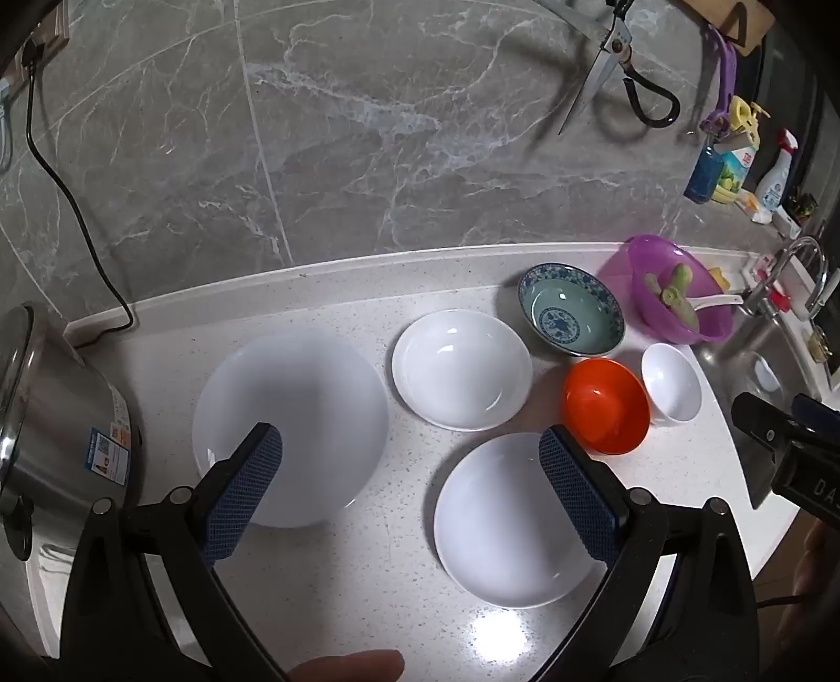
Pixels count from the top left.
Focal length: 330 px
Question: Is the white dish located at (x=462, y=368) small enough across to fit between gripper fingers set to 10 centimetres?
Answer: no

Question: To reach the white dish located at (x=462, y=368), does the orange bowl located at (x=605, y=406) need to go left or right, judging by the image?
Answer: left

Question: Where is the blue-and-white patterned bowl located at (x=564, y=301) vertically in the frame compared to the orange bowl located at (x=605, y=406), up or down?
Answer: up

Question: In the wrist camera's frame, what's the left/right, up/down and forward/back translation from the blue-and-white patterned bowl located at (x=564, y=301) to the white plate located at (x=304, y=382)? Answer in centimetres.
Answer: 31.2 to the left, 9.7 down, 5.9 back

